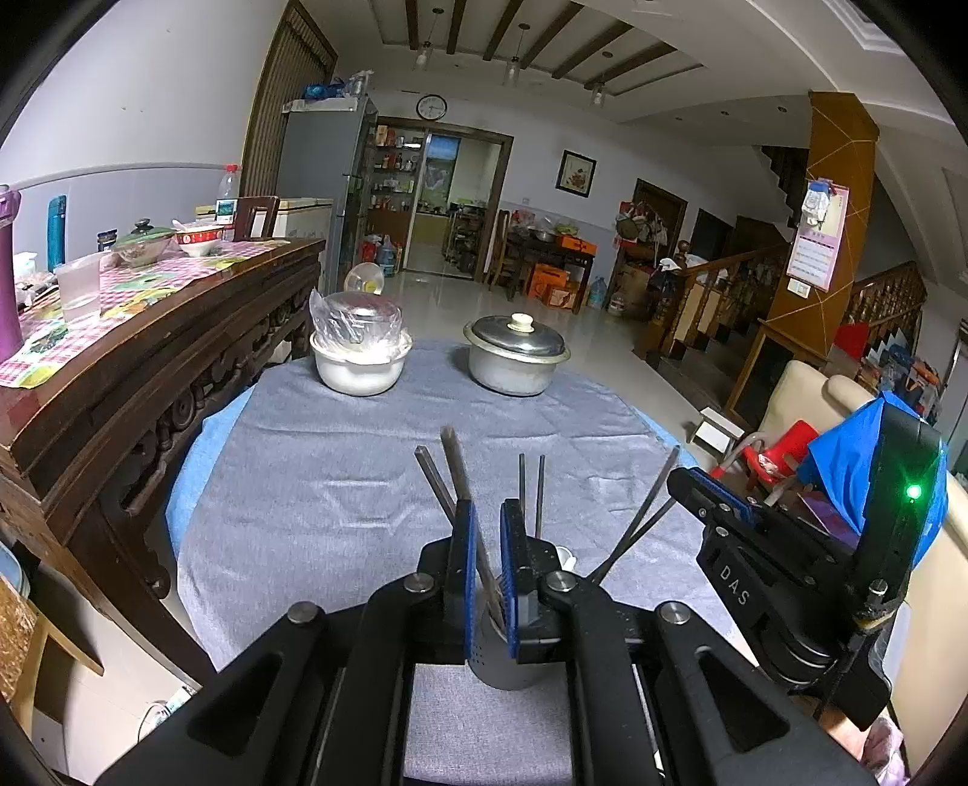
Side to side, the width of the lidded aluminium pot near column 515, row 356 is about 20 centimeters.
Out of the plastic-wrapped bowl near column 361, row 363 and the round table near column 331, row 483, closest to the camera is the round table.
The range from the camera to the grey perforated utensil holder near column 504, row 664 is 23 centimeters.
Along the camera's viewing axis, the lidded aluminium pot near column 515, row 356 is 67 centimeters out.
